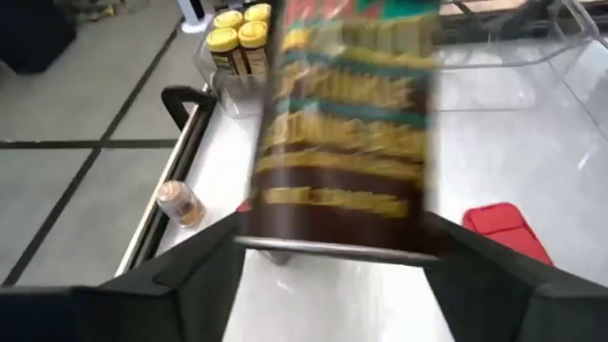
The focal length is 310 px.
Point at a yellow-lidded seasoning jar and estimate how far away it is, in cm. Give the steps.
Location: (254, 29)
Endpoints: (252, 22), (254, 74)
Apparent size = √((254 - 252)² + (74 - 22)²) = 52 px
Real size ≈ 7.5 cm
Distance from the camera = focal length × real size / apparent size = 310 × 7.5 / 52 = 44.7 cm
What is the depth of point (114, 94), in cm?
224.6
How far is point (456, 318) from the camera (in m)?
0.081
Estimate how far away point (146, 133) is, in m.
1.907
